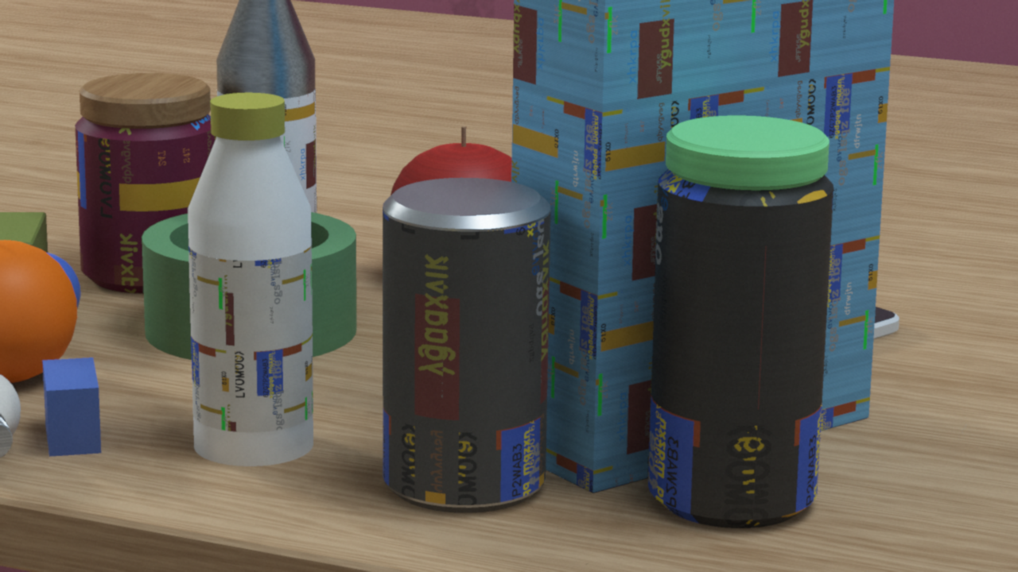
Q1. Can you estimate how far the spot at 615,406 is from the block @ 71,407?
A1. About 22.7 centimeters, straight-line.

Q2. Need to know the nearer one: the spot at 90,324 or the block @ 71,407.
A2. The block @ 71,407, I think.

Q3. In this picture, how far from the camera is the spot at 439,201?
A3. 94.9 centimeters from the camera.

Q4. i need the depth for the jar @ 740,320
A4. The depth is 92.3 centimeters.

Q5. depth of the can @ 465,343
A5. Its depth is about 94.0 centimeters.

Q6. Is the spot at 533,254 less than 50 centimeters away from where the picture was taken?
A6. No.

